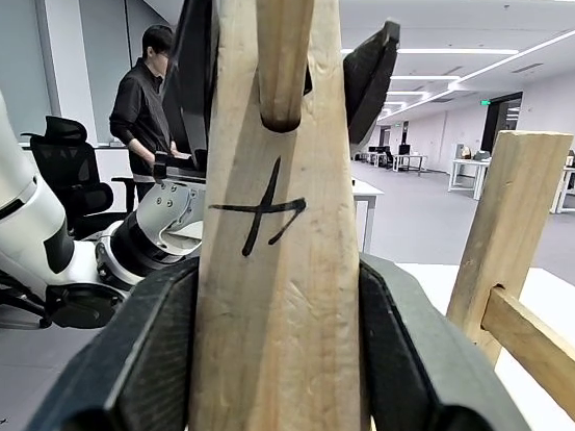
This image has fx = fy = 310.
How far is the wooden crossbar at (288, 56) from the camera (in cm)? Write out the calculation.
True size ≈ 1.1 cm
Edge pixels: (258, 56), (307, 56)
Size in pixels = 307 − 258 = 49 px
Depth = focal length × true size / size in pixels = 310 × 1.1 / 49 = 7.0 cm
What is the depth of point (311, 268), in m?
0.08
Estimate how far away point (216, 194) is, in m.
0.09
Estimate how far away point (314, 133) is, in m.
0.09
